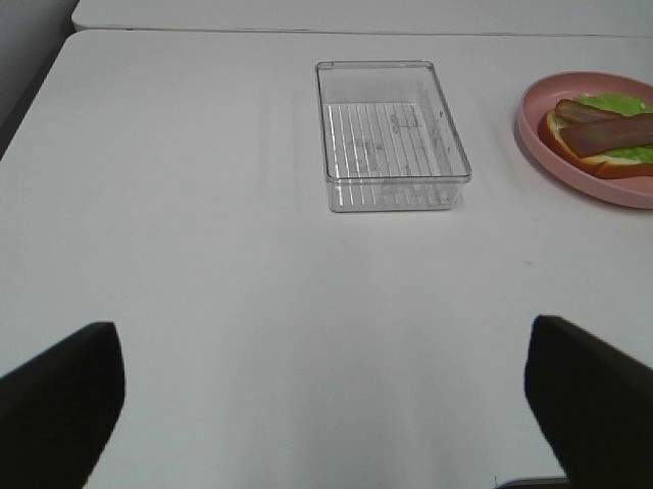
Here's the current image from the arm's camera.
In the depth comparison of the point at <567, 455> and the point at <409, 360>, the closer one is the point at <567, 455>.
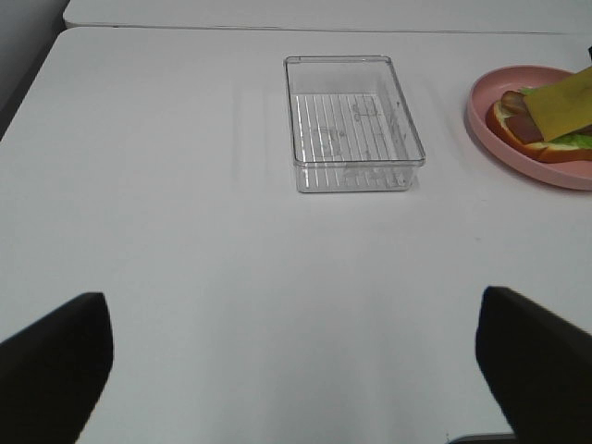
In the depth comparison of the point at <254, 276> and the point at <496, 117>, the closer one is the point at <254, 276>.
